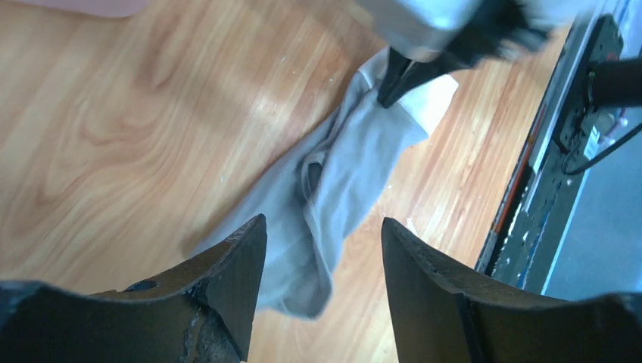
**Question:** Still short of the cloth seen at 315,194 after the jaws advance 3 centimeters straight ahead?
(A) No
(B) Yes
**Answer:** B

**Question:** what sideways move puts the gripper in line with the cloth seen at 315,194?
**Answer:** 0.7 centimeters to the left

